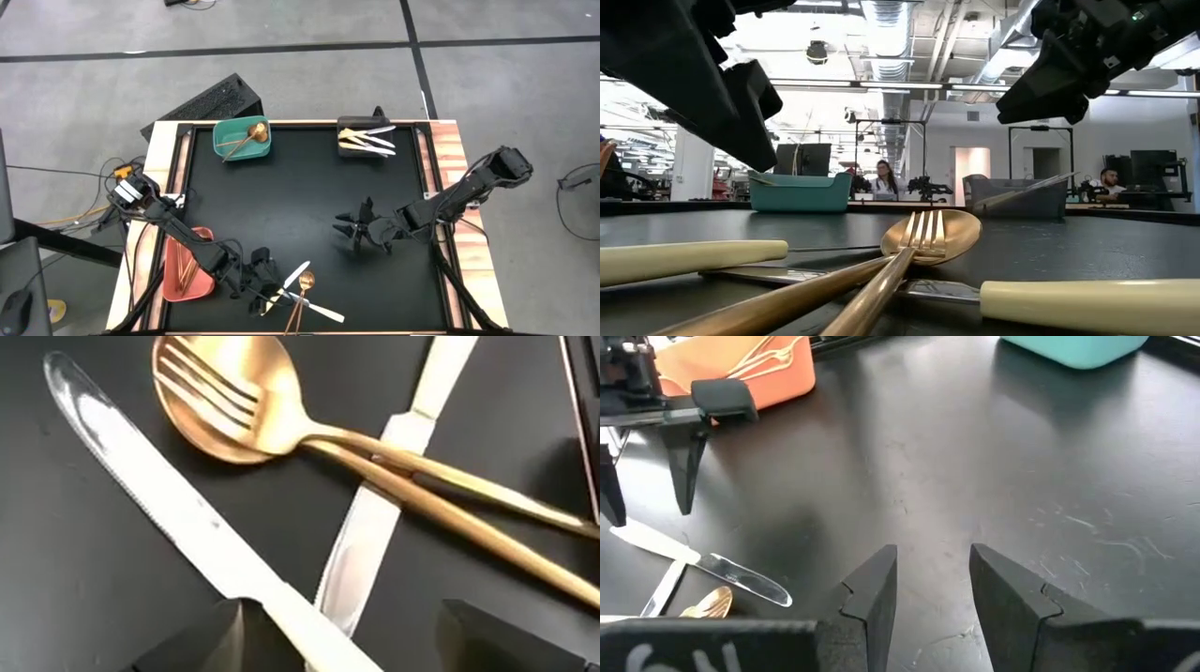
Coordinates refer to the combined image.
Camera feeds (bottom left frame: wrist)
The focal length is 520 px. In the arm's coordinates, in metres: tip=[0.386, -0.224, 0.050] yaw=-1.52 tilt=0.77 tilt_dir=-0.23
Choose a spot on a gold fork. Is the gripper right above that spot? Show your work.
Gold fork: pixel (243, 403)
Going straight down, the gripper lands at: (292, 654)
Offset right in the picture ≈ -0.019 m
Offset up in the picture ≈ 0.075 m
Picture right, in the arm's axes = (cos(yaw), sin(yaw)) = (cos(-1.52), sin(-1.52)) = (0.051, -0.999)
Picture up, in the arm's axes = (-sin(yaw), cos(yaw)) = (0.999, 0.051)
Move = offset right · picture right + offset up · picture up = -0.019 · (0.051, -0.999) + 0.075 · (0.999, 0.051) = (0.074, 0.023) m
New position = tip + move = (0.386, -0.224) + (0.074, 0.023) = (0.460, -0.201) m
Length of the move = √(0.074² + 0.023²) = 0.077 m
Lined up (within 0.02 m)? 0.077 ≥ 0.02, so no
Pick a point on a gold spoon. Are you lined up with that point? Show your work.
Gold spoon: pixel (227, 362)
Going straight down, the gripper lands at: (292, 654)
Offset right in the picture ≈ -0.025 m
Offset up in the picture ≈ 0.086 m
Picture right, in the arm's axes = (cos(yaw), sin(yaw)) = (cos(-1.52), sin(-1.52)) = (0.051, -0.999)
Picture up, in the arm's axes = (-sin(yaw), cos(yaw)) = (0.999, 0.051)
Move = offset right · picture right + offset up · picture up = -0.025 · (0.051, -0.999) + 0.086 · (0.999, 0.051) = (0.085, 0.029) m
New position = tip + move = (0.386, -0.224) + (0.085, 0.029) = (0.471, -0.195) m
Length of the move = √(0.085² + 0.029²) = 0.090 m
Lined up (within 0.02 m)? 0.090 ≥ 0.02, so no
